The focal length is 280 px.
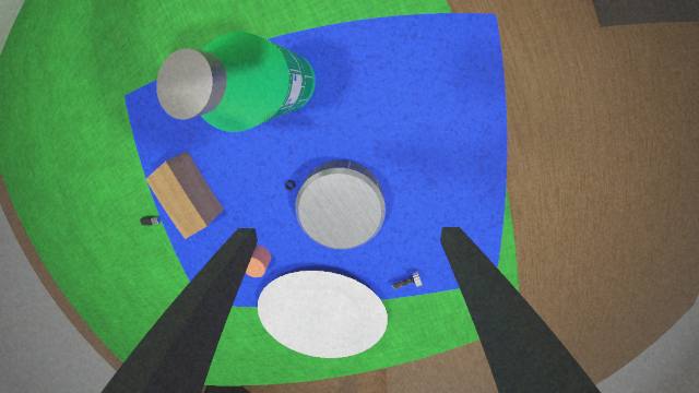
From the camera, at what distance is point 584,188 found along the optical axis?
1195 mm

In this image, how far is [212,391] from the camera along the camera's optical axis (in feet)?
6.27

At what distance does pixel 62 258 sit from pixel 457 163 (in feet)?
2.55

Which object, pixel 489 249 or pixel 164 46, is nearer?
pixel 164 46

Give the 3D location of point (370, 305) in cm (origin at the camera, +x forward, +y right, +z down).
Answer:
(32.9, 2.7, 13.5)

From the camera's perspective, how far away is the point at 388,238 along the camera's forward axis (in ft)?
1.00

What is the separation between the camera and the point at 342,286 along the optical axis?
320 millimetres

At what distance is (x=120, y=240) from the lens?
334 mm

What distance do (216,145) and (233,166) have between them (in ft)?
0.10

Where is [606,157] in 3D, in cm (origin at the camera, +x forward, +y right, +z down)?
(111.5, 148.5, -22.4)

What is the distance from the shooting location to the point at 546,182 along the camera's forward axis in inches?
47.24

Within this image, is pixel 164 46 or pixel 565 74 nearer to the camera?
pixel 164 46

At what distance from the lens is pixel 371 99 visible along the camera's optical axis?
0.818 feet

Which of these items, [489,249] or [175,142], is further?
[489,249]

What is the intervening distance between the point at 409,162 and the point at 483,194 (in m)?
0.09

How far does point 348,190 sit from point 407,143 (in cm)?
7.5

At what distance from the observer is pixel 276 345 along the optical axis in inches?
15.47

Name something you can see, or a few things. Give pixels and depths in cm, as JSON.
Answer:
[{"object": "can", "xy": [341, 205], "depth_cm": 25.3}, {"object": "nut", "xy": [287, 187], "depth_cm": 28.4}, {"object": "block", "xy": [185, 194], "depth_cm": 24.9}, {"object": "cylinder", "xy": [259, 262], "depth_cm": 29.5}, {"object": "bottle", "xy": [245, 82], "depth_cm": 11.9}, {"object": "plate", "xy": [322, 313], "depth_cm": 35.0}]
